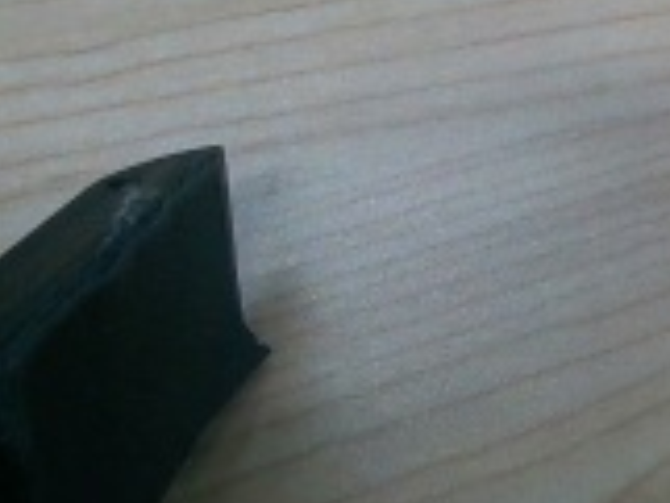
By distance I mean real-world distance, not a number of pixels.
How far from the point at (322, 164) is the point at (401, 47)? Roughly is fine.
The distance separating the point at (401, 47) and the point at (322, 164) is roughly 2 centimeters.
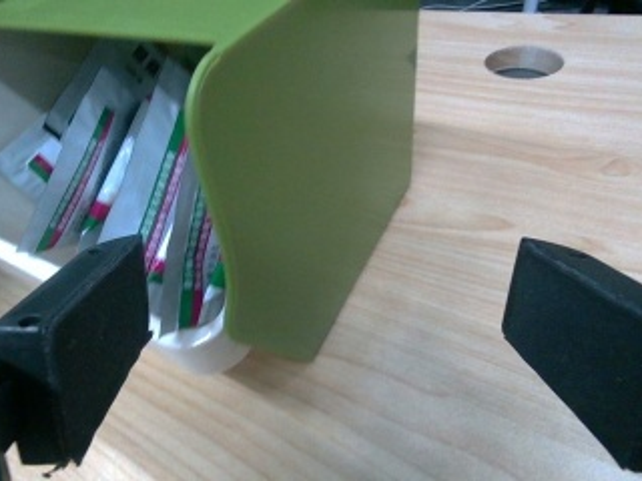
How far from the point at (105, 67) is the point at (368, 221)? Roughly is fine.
The distance separating the point at (368, 221) and the point at (105, 67) is roughly 12 centimeters.
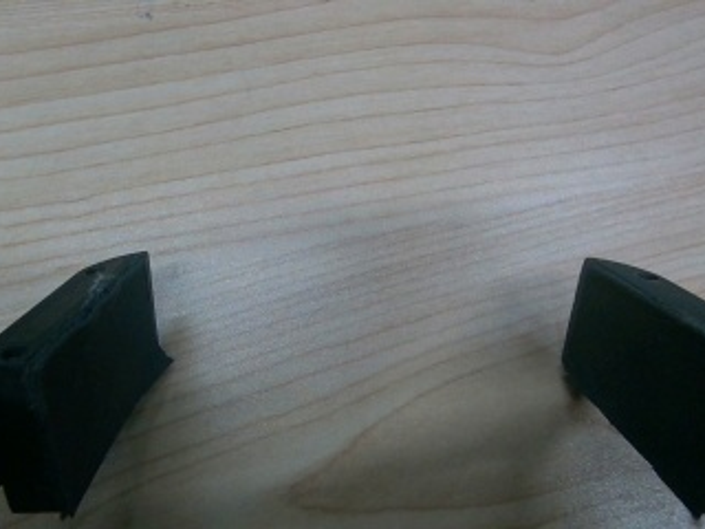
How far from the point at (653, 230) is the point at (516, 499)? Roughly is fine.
The distance separating the point at (516, 499) and the point at (653, 230) is roughly 7 centimeters.
